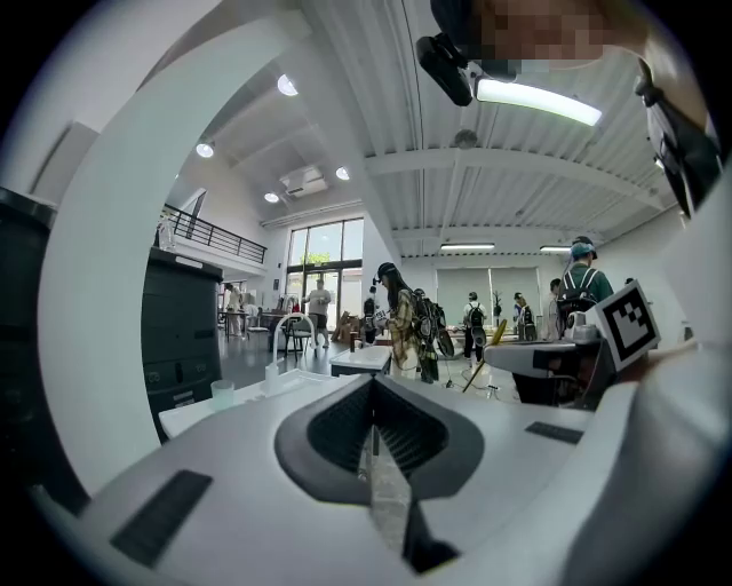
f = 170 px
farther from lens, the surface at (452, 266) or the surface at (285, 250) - the surface at (285, 250)
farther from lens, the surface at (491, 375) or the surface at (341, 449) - the surface at (491, 375)
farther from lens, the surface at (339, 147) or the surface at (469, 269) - the surface at (469, 269)
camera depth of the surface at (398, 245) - 416 centimeters
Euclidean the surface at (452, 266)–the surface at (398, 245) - 177 centimeters
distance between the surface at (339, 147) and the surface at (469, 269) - 460 centimeters
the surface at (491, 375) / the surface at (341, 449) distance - 355 centimeters
